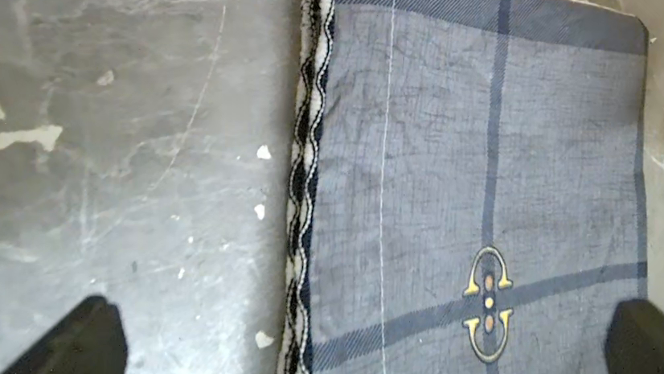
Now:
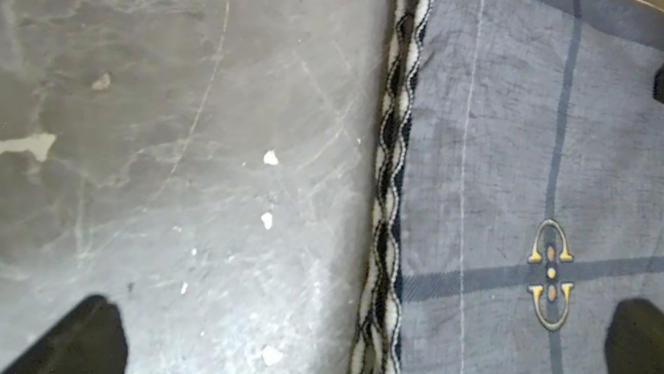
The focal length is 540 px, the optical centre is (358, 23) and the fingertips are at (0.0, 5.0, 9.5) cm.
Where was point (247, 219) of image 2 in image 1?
[241, 209]
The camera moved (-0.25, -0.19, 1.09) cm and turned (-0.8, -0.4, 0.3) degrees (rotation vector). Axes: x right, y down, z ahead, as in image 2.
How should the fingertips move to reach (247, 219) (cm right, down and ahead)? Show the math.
Same point in image 1: (241, 209)
Lens distortion: small
With the camera's turn undone = (241, 209) rotated by (0.8, 0.4, -0.3) degrees = (246, 201)
Shift in y = 201 − 219 = -18 px
Pixels from centre = 201 − 23 = 178 px
Depth = (focal length × move down − pixels from centre × move ahead) ÷ shift = (540 × (-0.19) − 178 × 1.09) ÷ (-18) = (-102.6 − 194.02) ÷ (-18) = -296.62 ÷ (-18) = 16.5 cm
Right of the camera ≈ -3.4 cm
Down from the camera ≈ 5.6 cm
Offset = (right, down, depth) − fingertips = (-3.4, 5.6, 16.5) − (0.0, 5.0, 9.5) = (-3.4, 0.6, 7.0) cm
Between the fingers? no
